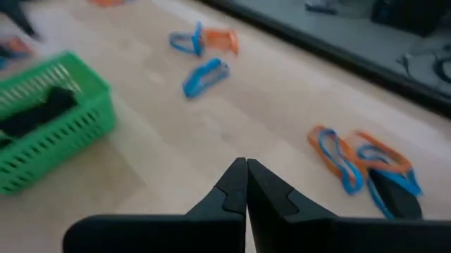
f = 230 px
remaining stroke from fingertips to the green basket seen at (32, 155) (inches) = 3.7
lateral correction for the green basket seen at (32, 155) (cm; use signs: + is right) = -19.5
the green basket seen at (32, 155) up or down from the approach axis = down
